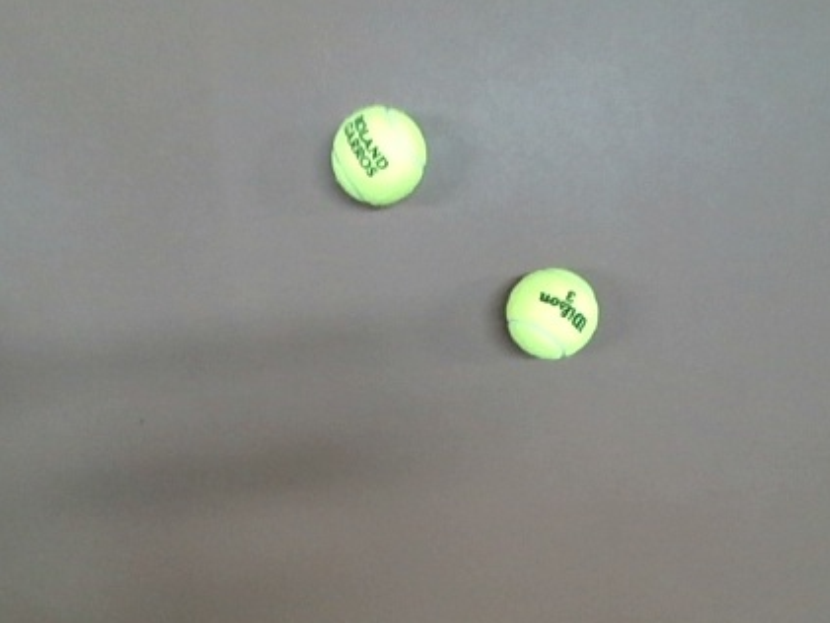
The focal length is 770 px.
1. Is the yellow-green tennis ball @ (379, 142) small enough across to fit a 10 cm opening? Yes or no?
Yes
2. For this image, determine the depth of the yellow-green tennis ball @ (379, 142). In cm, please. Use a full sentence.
The distance from the camera to the yellow-green tennis ball @ (379, 142) comes out to 52.3 cm.
